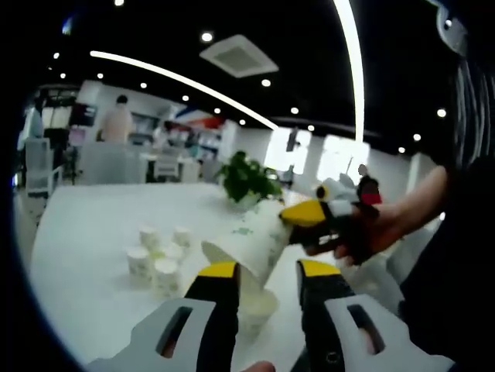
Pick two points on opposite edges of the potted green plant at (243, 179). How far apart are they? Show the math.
Physical size ≈ 28.4 cm
Opposite edges: (224, 188), (270, 168)
Apparent size = √((270 - 224)² + (188 - 168)²) = 50 px
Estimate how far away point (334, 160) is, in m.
5.193
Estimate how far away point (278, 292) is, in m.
0.360
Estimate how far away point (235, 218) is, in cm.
79.5
